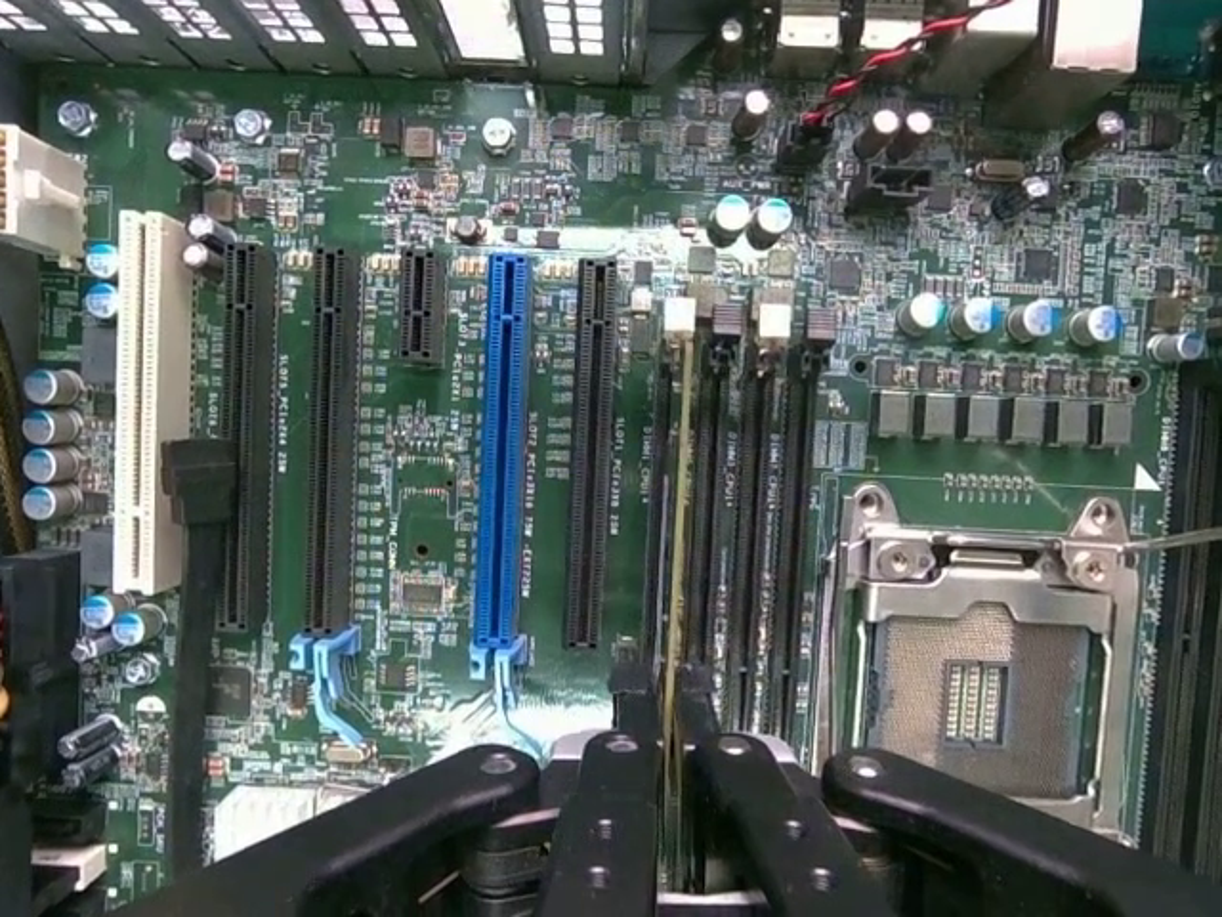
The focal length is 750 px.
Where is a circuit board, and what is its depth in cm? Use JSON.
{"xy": [995, 430], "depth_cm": 17.3}
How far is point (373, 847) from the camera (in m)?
0.08
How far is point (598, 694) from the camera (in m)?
0.18
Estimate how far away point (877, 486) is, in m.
0.18
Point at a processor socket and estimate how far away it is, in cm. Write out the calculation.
Position in the image: (978, 660)
Edge pixels: (827, 648), (1134, 668)
Span in the image = √((1134 - 827)² + (668 - 648)²) = 308 px
Actual span ≈ 7.6 cm
Depth = focal length × actual span / span in the image = 750 × 7.6 / 308 = 18.5 cm
